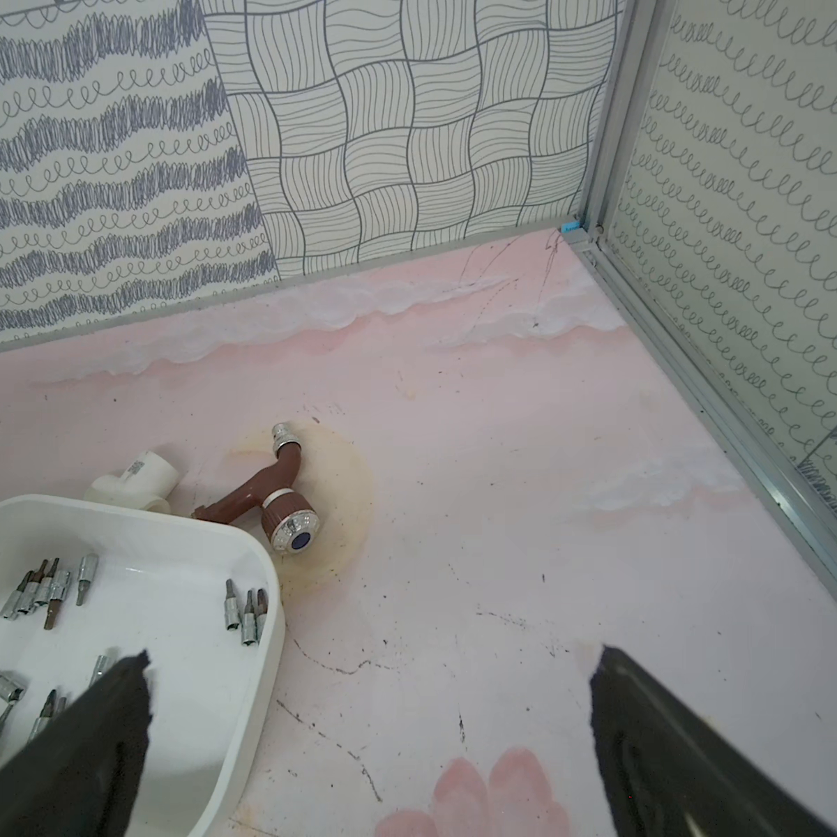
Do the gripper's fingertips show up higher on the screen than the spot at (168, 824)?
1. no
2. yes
2

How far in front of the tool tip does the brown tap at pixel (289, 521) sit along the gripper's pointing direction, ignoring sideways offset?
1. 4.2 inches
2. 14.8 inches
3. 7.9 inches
3

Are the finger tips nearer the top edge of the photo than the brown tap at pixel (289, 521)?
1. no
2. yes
1

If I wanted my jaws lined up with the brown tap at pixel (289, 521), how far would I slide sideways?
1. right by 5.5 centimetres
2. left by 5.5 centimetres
2

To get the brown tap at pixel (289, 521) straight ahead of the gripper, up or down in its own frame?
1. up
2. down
2

